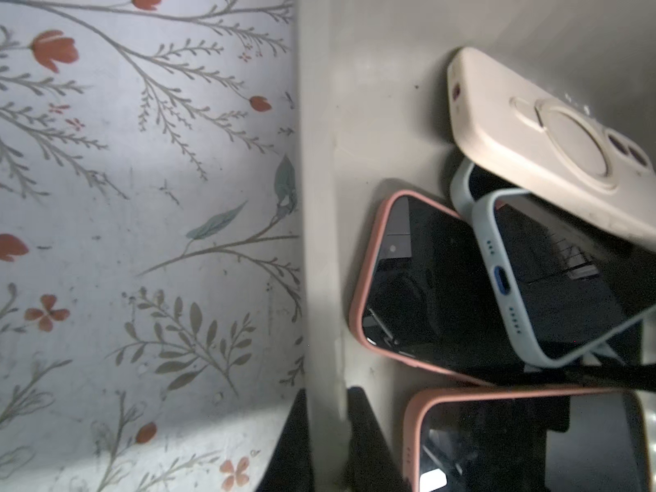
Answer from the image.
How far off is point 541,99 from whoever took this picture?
5.3 inches
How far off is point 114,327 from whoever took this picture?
4.2 inches
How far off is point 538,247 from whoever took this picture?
4.8 inches
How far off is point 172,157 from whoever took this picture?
4.7 inches
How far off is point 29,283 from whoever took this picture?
4.0 inches
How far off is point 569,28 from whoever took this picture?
5.0 inches
